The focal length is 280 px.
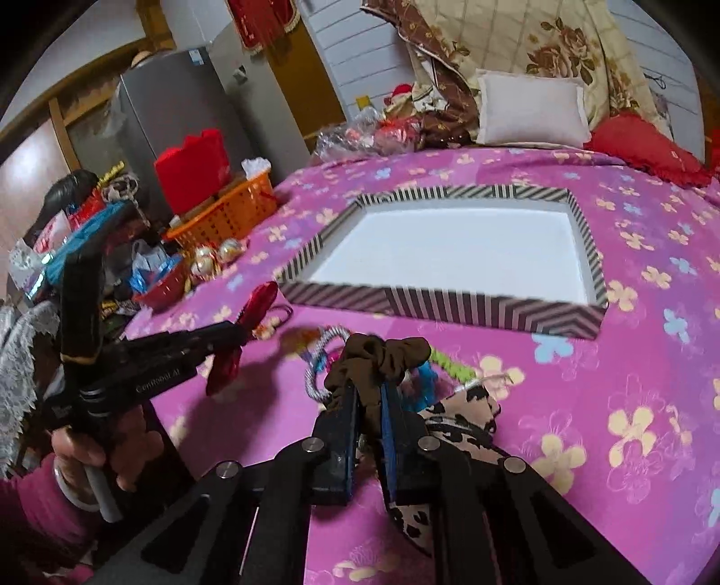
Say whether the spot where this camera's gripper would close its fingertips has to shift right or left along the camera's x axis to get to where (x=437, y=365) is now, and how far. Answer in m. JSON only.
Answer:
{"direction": "right", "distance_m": 0.056}

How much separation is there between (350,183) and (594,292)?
2.055ft

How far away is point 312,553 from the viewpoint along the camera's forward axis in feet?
0.421

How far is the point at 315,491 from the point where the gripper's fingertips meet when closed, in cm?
6.8

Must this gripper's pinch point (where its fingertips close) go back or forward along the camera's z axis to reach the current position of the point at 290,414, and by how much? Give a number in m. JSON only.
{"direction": "forward", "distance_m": 0.088}

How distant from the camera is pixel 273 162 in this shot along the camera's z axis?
1588mm

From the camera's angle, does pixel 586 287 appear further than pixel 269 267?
No

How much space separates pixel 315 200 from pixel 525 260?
20.84 inches

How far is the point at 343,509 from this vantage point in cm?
14.8

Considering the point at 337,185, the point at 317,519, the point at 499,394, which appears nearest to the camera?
the point at 317,519

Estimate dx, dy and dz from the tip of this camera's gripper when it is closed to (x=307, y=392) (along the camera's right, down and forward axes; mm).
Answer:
(-46, 23, 91)

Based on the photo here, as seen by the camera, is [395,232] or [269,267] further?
[269,267]

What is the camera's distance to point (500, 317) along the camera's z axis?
19.6 centimetres

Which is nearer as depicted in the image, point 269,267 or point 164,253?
point 269,267

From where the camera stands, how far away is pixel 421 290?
8.41 inches

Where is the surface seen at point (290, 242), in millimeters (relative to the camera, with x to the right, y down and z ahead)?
(-132, -141, 484)

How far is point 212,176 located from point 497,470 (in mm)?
745

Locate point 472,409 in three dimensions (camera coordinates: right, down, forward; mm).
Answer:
(55, 44, 126)

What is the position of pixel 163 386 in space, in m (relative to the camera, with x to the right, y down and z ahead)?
(-0.122, 0.041, 0.135)

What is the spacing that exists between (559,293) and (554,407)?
0.114 meters

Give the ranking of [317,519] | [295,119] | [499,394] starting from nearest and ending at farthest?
[317,519], [499,394], [295,119]

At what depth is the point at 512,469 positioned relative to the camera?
0.060 metres

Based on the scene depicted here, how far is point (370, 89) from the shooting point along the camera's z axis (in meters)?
0.979

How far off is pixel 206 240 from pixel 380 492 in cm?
62.6

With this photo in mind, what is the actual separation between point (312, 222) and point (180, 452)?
44.2 cm

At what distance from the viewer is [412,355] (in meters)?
0.144

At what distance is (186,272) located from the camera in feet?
1.642
